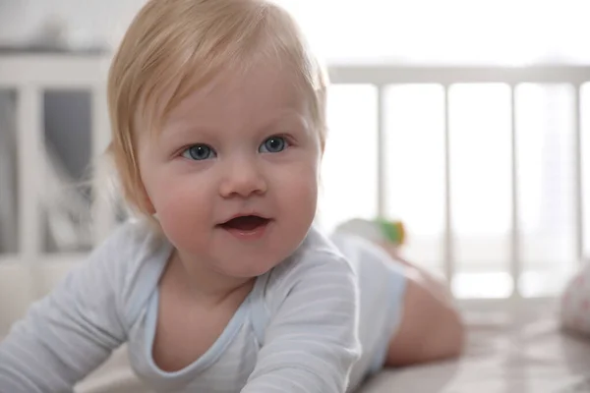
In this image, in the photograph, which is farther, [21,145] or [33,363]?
[21,145]

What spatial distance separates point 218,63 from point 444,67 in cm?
94

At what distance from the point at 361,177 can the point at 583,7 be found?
2.73 feet

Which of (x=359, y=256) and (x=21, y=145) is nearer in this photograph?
(x=359, y=256)

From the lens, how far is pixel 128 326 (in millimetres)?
823

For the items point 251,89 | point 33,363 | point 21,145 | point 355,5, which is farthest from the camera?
point 355,5

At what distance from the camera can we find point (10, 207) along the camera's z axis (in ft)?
7.36

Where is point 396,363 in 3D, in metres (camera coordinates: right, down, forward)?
(0.13, 0.22, 1.09)

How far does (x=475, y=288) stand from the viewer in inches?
110

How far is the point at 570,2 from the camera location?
8.15 feet

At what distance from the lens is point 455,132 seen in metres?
2.64

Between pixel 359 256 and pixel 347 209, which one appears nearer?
pixel 359 256

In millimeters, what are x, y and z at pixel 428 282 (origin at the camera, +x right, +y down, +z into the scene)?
(181, 117, 1146)

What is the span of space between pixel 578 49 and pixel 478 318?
134 centimetres

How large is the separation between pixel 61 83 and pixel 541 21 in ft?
5.09

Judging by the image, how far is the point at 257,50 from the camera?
0.67m

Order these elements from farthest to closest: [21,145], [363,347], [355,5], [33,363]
[355,5] > [21,145] > [363,347] > [33,363]

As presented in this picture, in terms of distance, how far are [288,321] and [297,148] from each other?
146mm

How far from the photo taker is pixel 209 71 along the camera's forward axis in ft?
2.18

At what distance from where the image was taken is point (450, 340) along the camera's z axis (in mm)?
1132

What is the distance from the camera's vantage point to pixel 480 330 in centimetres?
134

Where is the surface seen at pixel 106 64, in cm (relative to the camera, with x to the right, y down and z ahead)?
(-33, -23, 148)

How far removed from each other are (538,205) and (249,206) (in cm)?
222
